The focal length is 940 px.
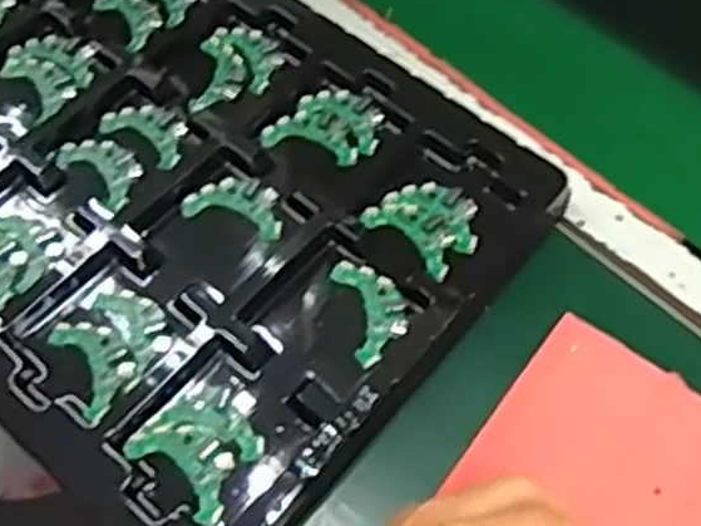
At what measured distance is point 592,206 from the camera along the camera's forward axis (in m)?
0.57

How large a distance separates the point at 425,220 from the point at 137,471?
20.6 centimetres

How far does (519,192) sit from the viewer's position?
551mm

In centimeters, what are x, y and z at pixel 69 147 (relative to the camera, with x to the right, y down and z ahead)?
(-17.1, -7.2, 58.4)

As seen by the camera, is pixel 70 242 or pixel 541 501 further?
pixel 70 242

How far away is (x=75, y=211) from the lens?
55.8 cm

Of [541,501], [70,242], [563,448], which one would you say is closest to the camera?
[541,501]

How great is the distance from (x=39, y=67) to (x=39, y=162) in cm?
8.4

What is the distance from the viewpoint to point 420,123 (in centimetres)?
57.8

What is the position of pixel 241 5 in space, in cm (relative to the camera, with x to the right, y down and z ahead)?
(-7.6, -17.9, 64.2)

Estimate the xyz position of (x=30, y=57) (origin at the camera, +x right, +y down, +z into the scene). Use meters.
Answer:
(-0.211, -0.138, 0.626)

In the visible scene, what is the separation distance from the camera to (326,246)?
0.55 metres

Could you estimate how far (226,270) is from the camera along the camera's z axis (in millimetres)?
556

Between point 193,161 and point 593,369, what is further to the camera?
point 193,161

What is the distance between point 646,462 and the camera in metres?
0.49

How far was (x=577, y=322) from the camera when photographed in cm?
53.0

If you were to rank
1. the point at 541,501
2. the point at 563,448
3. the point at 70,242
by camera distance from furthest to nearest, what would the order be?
the point at 70,242 > the point at 563,448 > the point at 541,501

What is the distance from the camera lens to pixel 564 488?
490 mm

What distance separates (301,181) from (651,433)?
0.805 ft

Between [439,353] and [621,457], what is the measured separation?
0.11 m

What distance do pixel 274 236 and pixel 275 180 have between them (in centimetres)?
3.9

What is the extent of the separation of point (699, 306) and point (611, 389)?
7.8 centimetres
